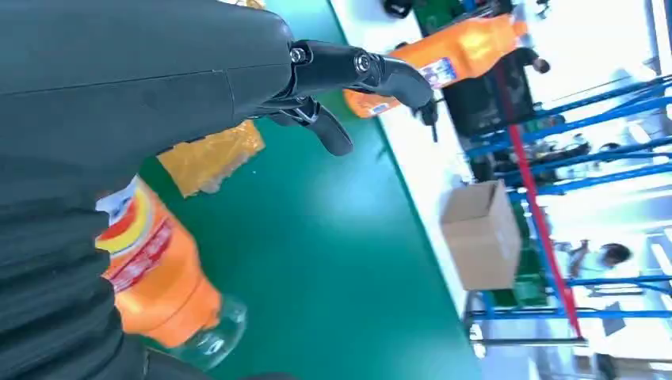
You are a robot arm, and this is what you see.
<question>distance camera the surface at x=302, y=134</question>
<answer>47.5 cm</answer>
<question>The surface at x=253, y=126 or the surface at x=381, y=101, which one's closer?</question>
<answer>the surface at x=253, y=126</answer>
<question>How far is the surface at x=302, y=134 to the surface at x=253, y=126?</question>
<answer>9.8 cm</answer>
